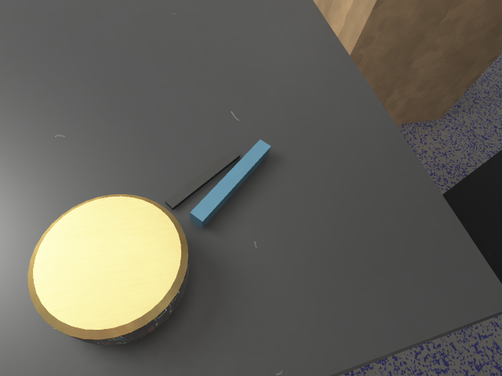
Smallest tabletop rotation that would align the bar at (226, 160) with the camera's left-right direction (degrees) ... 48
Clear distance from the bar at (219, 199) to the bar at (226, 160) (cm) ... 0.6
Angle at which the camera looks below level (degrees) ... 57
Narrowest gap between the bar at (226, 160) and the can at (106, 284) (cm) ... 1.3
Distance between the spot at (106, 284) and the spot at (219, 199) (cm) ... 9.5
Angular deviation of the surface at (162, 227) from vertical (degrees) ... 90
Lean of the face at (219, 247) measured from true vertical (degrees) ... 90
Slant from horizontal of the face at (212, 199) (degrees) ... 0
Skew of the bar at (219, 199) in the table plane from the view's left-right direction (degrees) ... 55
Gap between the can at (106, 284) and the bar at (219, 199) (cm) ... 1.6
